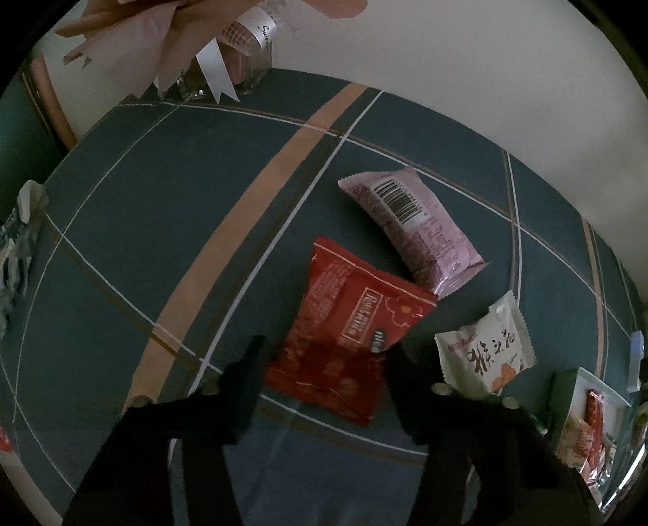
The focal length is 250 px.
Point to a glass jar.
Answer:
(251,69)

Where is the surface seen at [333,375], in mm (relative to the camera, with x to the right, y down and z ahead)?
(5, 48, 117)

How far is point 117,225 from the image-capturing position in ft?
0.525

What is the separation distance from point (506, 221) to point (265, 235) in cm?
22.5

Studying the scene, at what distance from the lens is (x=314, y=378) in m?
0.120

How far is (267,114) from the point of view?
0.726 ft

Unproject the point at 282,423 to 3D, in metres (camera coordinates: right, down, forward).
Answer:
(-0.023, 0.083, 0.123)

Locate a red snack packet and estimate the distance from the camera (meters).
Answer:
[344, 328], 0.110 meters

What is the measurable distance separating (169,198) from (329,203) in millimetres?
134

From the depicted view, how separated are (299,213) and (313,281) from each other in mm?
71

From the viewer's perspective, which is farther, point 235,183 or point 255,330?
point 235,183

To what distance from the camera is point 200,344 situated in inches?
5.32

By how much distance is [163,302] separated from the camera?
14.2cm

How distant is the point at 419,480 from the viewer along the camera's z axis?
11.2cm

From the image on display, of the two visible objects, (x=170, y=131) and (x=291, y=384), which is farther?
(x=170, y=131)

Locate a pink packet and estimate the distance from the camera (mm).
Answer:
(413, 227), 142 mm

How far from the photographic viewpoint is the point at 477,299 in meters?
0.161

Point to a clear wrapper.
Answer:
(16, 251)

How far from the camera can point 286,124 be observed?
8.46 inches

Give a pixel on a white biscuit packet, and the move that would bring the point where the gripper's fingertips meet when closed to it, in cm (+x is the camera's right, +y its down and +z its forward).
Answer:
(486,348), offset (10.6, 1.1, 0.0)

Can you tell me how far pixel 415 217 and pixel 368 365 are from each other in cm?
9.1

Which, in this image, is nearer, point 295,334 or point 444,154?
point 295,334
